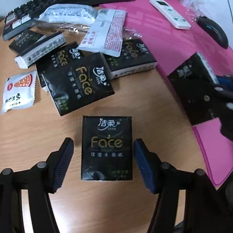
1. For my lab report, what is the width of the black tissue pack at x=107, y=148?
1: 11 mm 2: 97 mm 3: 23 mm 4: 47 mm
4
2. Can you estimate how far the white snack sachet at x=18, y=92 is from the black tissue pack at x=107, y=148?
1: 135 mm 2: 208 mm 3: 88 mm
1
